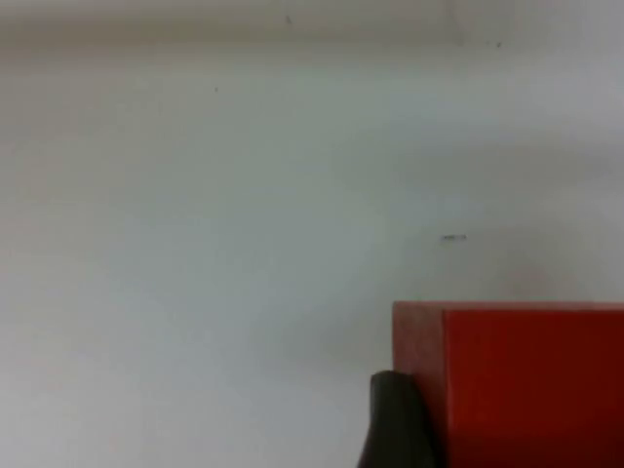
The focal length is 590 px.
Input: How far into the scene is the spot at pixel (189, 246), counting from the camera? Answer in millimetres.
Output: 269 mm or so.
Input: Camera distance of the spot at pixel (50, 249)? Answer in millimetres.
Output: It's 261 mm away.
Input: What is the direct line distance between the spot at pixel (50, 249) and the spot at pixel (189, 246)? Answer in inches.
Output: It's about 2.3 in.
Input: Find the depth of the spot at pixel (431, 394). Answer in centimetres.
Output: I'd say 10.0 cm.
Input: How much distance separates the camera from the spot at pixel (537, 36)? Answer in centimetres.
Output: It's about 29.5 cm away.
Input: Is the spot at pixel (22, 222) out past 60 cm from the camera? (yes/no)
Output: no
